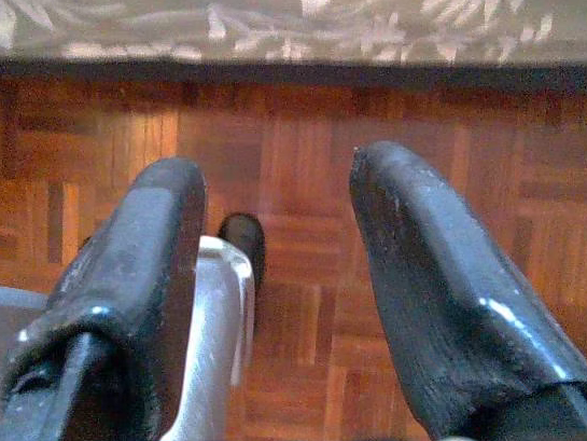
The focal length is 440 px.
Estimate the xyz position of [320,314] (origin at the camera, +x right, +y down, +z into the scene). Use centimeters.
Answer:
(4.2, 15.2, 69.9)

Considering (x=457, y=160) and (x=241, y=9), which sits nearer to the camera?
(x=241, y=9)

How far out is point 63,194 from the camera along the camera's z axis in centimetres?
67.9

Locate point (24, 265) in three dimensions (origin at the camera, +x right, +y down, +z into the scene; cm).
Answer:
(-44.9, 7.6, 69.2)

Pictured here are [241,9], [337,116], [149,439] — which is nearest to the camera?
[149,439]

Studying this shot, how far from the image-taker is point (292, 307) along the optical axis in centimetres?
69.6

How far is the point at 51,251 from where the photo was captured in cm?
68.8

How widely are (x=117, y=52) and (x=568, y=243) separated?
0.700m

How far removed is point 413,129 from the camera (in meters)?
0.668

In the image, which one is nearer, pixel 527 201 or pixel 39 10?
pixel 39 10

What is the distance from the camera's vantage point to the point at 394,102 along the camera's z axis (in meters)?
0.658

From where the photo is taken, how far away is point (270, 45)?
436mm

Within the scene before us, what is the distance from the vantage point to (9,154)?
0.673m

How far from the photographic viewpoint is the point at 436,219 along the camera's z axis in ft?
0.216

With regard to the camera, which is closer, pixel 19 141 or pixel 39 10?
pixel 39 10

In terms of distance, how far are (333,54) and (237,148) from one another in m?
0.253

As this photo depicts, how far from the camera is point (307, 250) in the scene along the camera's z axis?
0.687 m

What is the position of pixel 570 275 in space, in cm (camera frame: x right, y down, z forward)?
(43.8, 8.7, 70.1)

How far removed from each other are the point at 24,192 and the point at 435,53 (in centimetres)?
64.4

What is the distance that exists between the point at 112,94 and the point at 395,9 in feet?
1.551

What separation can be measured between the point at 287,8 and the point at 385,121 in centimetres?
33.7

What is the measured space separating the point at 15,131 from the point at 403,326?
773 mm

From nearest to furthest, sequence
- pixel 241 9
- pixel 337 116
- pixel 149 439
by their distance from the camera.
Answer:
pixel 149 439 < pixel 241 9 < pixel 337 116
